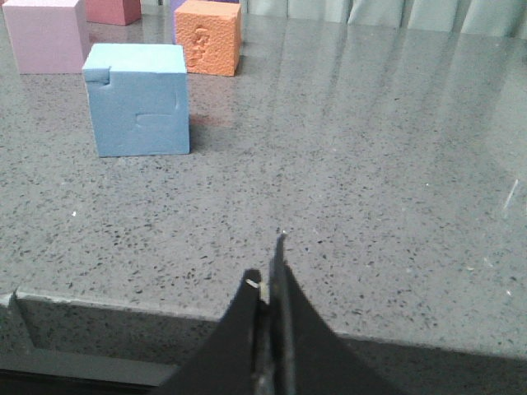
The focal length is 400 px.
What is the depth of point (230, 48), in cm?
41.0
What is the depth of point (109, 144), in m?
0.272
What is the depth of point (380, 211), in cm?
24.5
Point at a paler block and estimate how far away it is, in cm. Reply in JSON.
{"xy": [136, 81], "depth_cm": 25.3}
